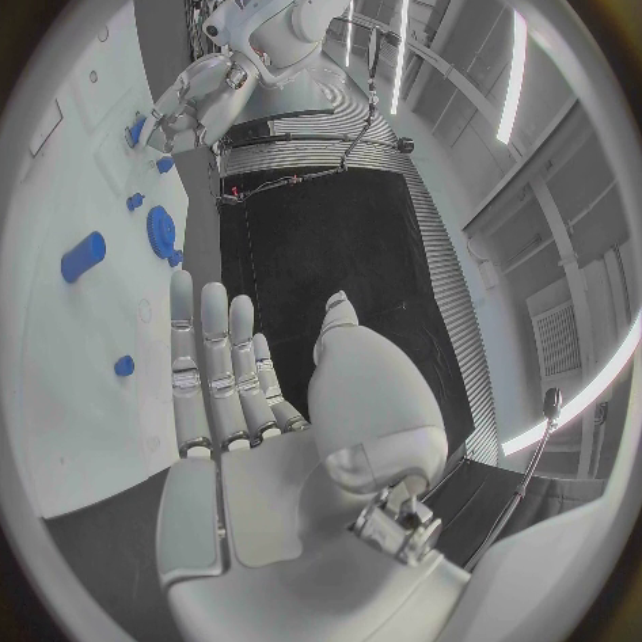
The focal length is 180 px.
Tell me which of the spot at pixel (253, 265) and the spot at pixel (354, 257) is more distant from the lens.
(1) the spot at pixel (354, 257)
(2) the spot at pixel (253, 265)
(1)

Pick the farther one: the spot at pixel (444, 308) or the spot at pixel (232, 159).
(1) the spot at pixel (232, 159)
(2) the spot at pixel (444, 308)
(2)

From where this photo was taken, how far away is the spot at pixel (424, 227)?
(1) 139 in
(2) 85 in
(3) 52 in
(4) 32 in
(3)

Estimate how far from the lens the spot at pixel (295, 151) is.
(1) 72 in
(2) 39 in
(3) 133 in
(2)

